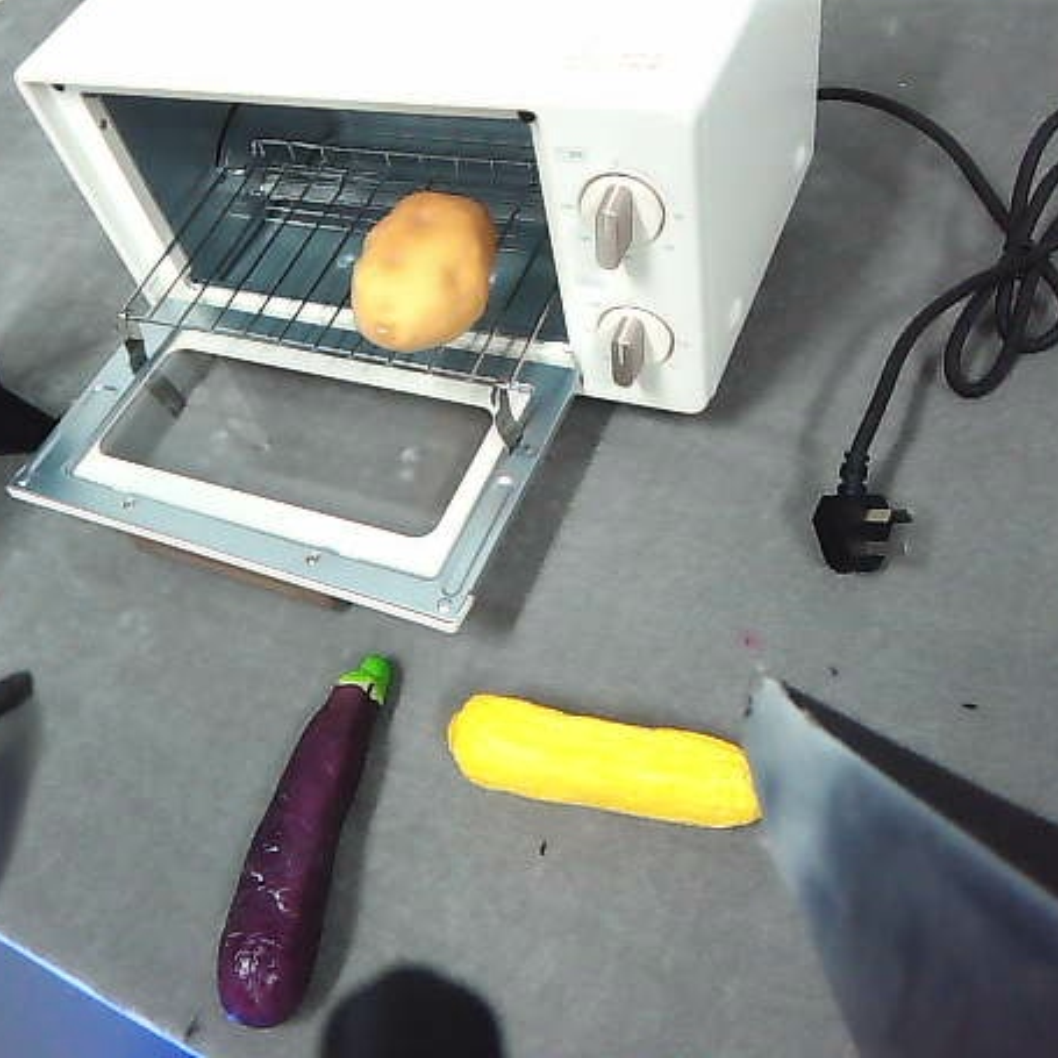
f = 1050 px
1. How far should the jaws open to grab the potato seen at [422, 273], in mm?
~66 millimeters
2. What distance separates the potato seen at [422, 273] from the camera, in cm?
~48.3 centimeters
